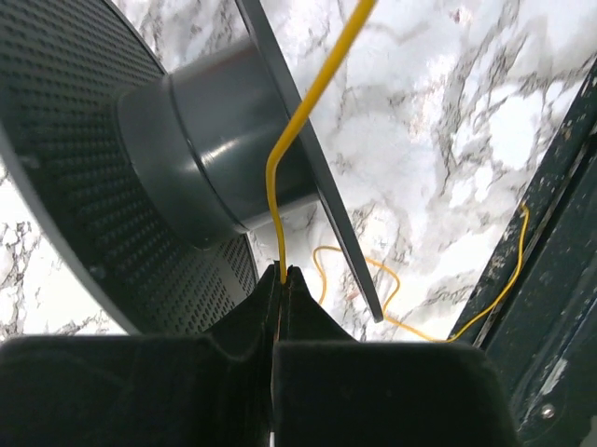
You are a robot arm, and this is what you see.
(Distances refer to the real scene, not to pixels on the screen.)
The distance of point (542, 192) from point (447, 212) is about 78 millimetres.
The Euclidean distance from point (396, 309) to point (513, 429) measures 284 millimetres.
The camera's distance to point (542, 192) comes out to 286 millimetres.
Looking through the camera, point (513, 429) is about 30 millimetres away.
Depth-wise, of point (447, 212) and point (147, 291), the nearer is point (147, 291).
